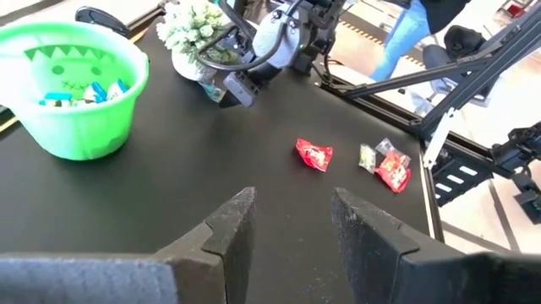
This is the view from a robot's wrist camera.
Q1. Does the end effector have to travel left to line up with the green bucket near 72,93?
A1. Yes.

